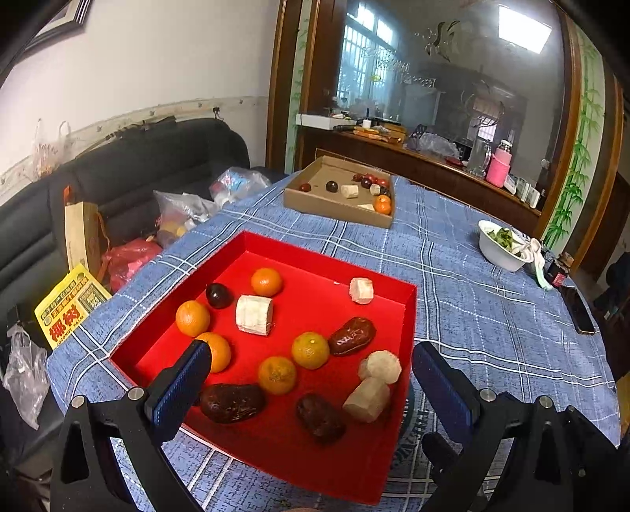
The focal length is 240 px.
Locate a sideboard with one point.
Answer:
[433, 166]

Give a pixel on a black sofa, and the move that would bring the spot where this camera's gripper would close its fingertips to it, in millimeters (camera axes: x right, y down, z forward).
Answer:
(118, 181), offset (-764, -391, 557)

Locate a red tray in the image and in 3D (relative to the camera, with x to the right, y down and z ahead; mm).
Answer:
(410, 315), at (106, 47, 242)

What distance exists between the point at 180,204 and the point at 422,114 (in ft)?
3.528

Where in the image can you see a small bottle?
[559, 270]

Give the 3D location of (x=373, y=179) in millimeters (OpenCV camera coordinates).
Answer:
(161, -238, 577)

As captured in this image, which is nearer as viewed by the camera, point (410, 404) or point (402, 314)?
point (410, 404)

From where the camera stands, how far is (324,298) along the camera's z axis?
0.902 feet

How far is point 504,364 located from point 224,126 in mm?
1354

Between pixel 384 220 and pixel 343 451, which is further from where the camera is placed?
pixel 384 220

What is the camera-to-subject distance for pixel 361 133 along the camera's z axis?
2.947 ft

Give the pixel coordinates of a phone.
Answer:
(577, 309)

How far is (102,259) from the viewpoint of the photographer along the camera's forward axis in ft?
1.840

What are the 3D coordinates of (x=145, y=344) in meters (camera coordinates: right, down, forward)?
(-0.156, 0.069, 0.182)

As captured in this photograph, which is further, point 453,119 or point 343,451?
point 453,119

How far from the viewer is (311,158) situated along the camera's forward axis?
3.763 ft

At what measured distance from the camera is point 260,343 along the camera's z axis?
0.219m

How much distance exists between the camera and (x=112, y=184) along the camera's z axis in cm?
66.7

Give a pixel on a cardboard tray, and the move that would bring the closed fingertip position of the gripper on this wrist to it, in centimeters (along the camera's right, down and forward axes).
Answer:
[335, 205], offset (4.1, -14.7, 27.0)

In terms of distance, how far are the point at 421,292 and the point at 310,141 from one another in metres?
1.050

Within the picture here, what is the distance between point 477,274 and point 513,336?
0.137m

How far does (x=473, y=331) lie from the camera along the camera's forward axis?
0.833 feet

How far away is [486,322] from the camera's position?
0.269 metres
